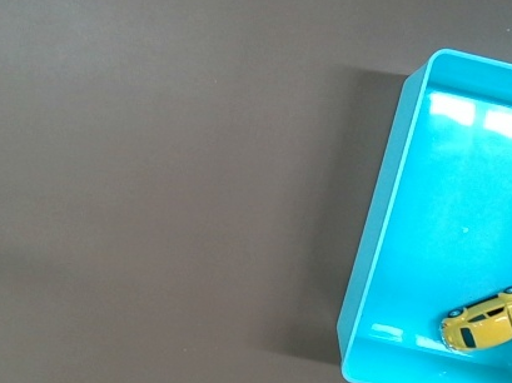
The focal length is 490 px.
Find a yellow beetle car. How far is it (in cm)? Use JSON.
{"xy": [486, 324], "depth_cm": 53.7}
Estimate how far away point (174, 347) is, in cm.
57.7
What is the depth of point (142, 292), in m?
0.56
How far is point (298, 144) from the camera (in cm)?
53.2
